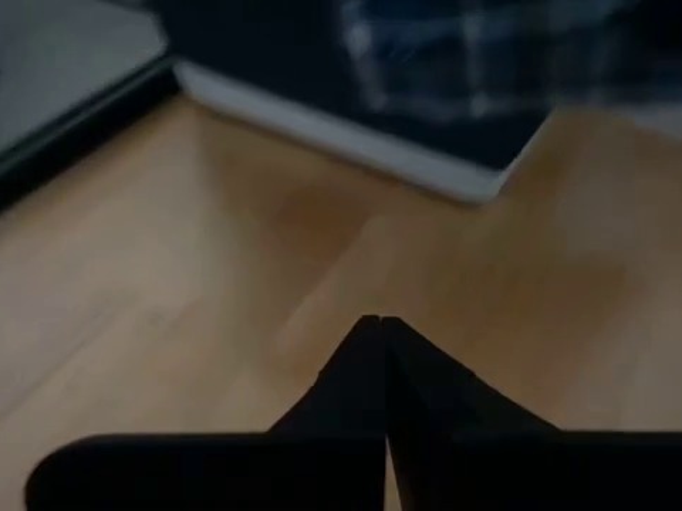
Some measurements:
Is the spot at pixel [631, 413] nearer to the camera than the spot at pixel [206, 183], or the other way round? Reply in plain English.
The spot at pixel [631, 413] is in front.
4cm: is the spot at pixel [495, 398] farther than that from the camera? Answer yes or no.
yes
Estimate the distance from the camera to the spot at pixel [573, 295]. Report lengths in cm. Reply in plain English.
Around 19.7cm.
Looking at this photo, what's the depth of the spot at pixel [310, 244], in cm? Reply in plain English.
The depth is 22.0cm.
Estimate the camera's range to the spot at pixel [263, 293]. Report lengths in cm. Reply in plain English.
Roughly 20.3cm from the viewpoint.
